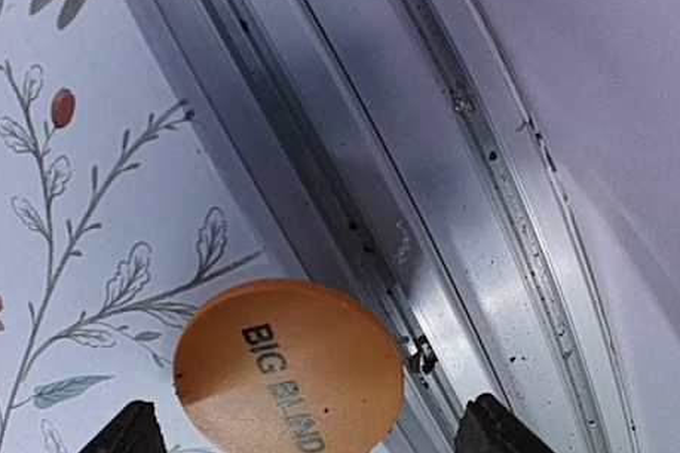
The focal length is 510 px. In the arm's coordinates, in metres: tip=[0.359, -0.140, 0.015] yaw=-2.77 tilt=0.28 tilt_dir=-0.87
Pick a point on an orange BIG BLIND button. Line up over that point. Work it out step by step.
Orange BIG BLIND button: at (287, 369)
Where the gripper would land: (310, 425)
Error right in the picture: about -0.004 m
Error up in the picture: about 0.014 m
Picture right, in the arm's axes = (cos(yaw), sin(yaw)) = (cos(-2.77), sin(-2.77)) = (-0.932, -0.363)
Picture up, in the arm's axes = (-sin(yaw), cos(yaw)) = (0.363, -0.932)
Move = error right * picture right + error up * picture up = -0.004 * (-0.932, -0.363) + 0.014 * (0.363, -0.932) = (0.009, -0.012) m
Goal = tip + move = (0.359, -0.140) + (0.009, -0.012) = (0.368, -0.152) m
Distance to move = sqrt(0.009^2 + (-0.012)^2) = 0.015 m
Already lined up (within 0.02 m)? 0.015 < 0.02, so yes
